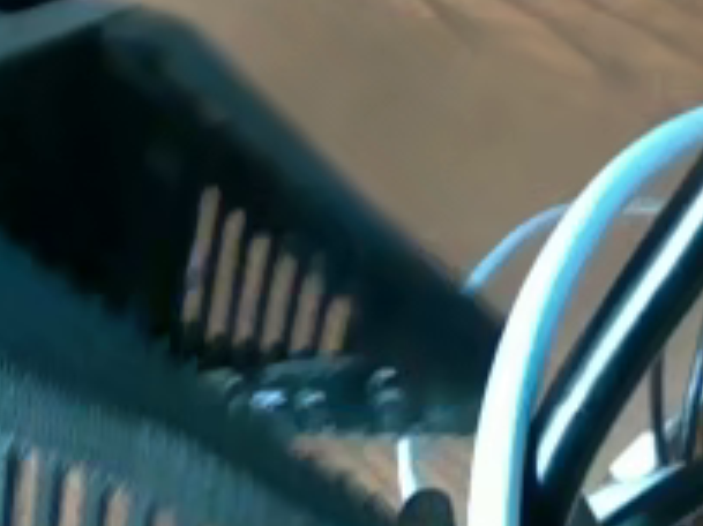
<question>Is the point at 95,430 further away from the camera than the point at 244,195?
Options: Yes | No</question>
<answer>No</answer>
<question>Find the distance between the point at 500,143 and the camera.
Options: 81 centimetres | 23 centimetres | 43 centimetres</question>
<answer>43 centimetres</answer>
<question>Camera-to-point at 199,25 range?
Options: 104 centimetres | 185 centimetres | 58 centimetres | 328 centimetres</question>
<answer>58 centimetres</answer>
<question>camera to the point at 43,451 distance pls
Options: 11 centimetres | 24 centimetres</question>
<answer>11 centimetres</answer>
